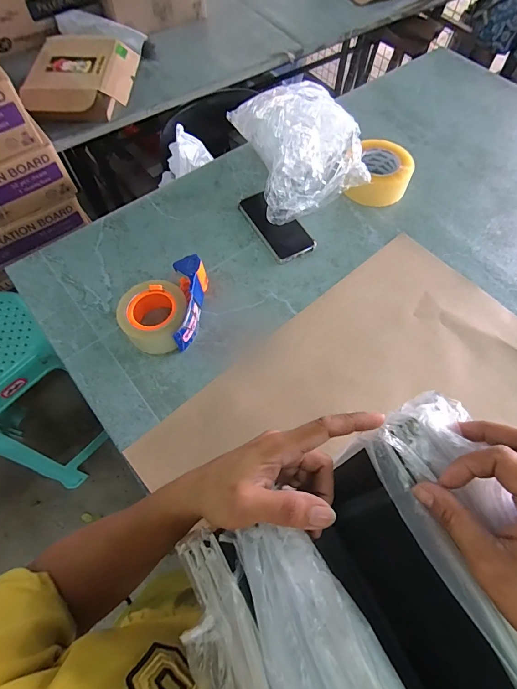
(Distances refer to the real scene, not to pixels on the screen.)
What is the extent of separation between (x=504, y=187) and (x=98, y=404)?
2.906 ft

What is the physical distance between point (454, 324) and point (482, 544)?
0.46 m

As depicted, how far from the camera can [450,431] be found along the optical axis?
0.740ft

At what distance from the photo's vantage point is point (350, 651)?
185 mm

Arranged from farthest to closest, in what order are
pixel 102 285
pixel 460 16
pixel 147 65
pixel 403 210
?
pixel 460 16 → pixel 147 65 → pixel 403 210 → pixel 102 285

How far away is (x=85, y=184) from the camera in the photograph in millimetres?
1303

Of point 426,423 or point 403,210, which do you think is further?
point 403,210

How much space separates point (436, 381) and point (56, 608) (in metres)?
0.52

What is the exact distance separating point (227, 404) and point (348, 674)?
0.36m

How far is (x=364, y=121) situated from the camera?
2.795 feet

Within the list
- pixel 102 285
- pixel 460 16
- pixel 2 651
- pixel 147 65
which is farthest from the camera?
pixel 460 16

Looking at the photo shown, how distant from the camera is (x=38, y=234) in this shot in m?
1.04

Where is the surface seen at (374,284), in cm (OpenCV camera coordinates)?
(20.4, -10.4, 61.6)

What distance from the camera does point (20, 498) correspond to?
1.33 metres

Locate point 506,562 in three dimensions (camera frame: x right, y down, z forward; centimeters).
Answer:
(12.9, 11.3, 17.3)

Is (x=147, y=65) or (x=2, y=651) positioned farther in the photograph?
(x=147, y=65)

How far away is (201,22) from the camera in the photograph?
1387mm

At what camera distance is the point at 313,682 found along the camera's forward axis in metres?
0.18

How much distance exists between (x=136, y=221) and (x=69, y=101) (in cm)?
57.5

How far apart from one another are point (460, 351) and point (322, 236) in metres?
0.32

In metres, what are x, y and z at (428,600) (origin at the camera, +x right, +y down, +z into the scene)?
(0.151, 0.228, 0.297)

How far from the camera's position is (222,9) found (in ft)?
4.75

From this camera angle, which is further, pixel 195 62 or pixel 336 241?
pixel 195 62
